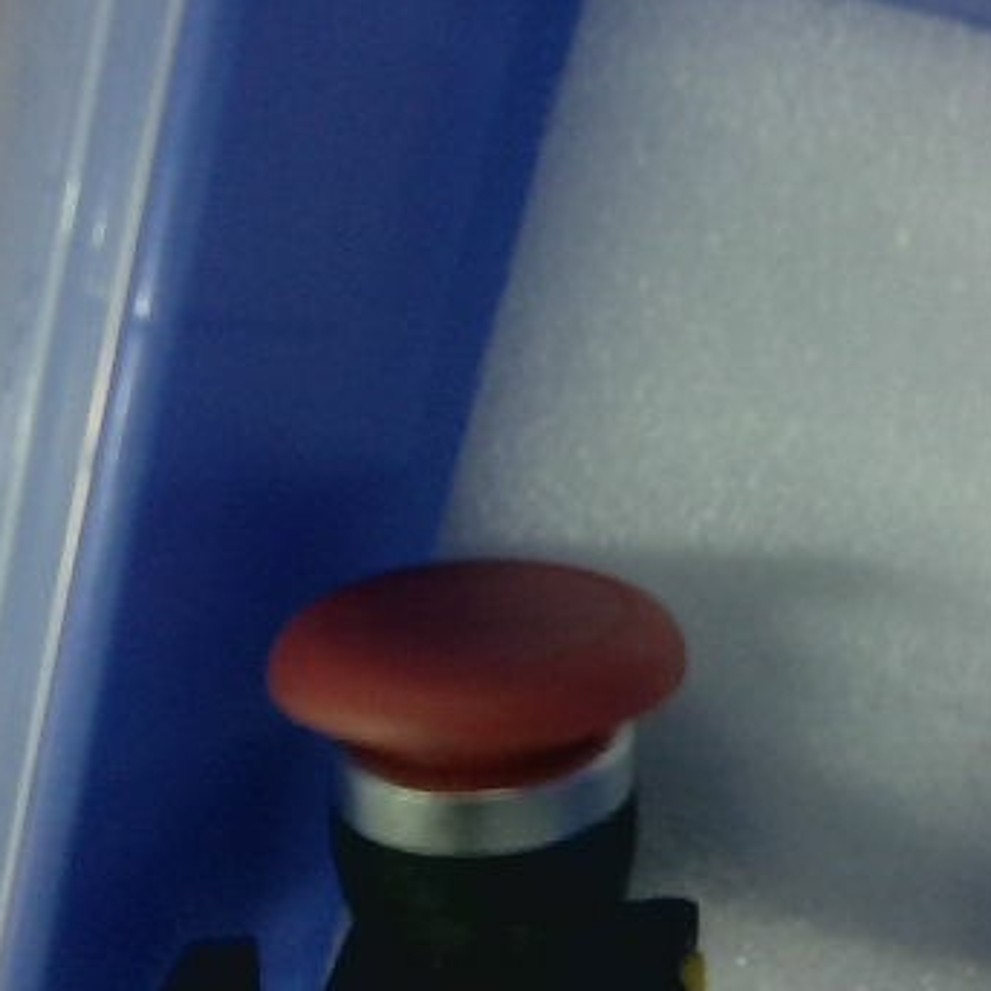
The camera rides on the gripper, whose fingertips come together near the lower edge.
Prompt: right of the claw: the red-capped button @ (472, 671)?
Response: Nope

